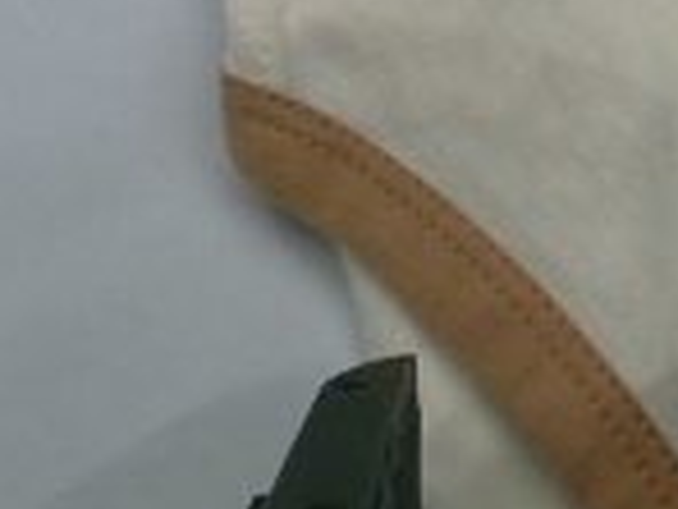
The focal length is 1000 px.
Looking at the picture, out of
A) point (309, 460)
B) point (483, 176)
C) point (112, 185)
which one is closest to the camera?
point (309, 460)

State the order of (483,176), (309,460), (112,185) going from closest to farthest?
(309,460), (483,176), (112,185)

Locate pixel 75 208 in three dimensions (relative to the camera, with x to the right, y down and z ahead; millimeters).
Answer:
(-33, -5, 138)

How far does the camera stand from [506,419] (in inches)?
3.98

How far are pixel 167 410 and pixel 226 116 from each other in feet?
0.126

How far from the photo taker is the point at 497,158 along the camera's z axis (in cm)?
11.9

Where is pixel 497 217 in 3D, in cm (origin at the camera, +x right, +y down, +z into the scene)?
(1.8, -0.4, 11.4)

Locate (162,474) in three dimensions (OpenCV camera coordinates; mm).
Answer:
(-20, 26, 119)

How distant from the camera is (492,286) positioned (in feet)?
0.338

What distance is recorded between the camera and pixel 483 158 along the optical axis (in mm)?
119

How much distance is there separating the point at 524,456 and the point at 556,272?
0.87 inches

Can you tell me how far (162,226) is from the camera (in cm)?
13.6

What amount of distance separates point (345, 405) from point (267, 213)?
0.052 m

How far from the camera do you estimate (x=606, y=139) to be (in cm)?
12.1

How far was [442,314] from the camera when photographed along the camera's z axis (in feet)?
0.347

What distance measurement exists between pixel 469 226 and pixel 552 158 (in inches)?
0.73

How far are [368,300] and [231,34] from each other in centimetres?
3.8

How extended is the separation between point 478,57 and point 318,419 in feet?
0.194

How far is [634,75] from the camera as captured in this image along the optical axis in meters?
0.128

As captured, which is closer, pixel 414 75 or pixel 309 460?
pixel 309 460

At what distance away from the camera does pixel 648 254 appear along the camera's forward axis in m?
0.111

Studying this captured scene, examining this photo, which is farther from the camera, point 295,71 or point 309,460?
point 295,71
